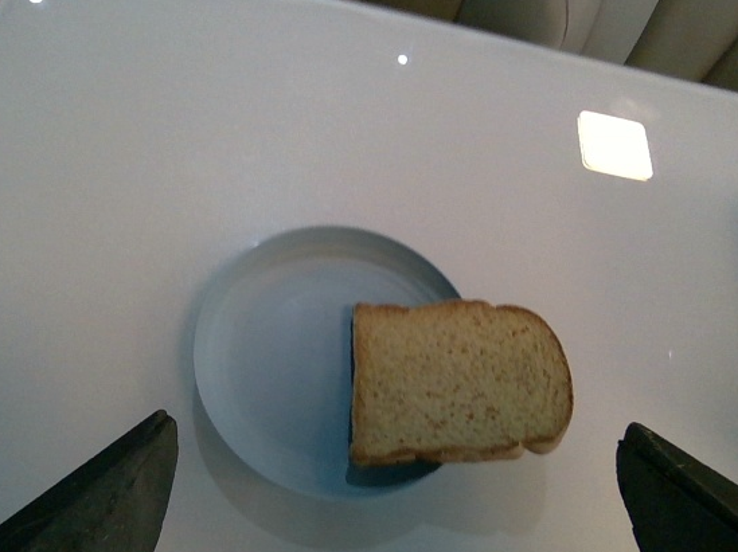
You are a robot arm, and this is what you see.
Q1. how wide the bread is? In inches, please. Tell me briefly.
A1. The bread is approximately 5.6 inches in width.

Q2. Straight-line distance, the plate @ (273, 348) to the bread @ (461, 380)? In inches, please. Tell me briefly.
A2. A string stretched from the plate @ (273, 348) to the bread @ (461, 380) would measure 5.2 inches.

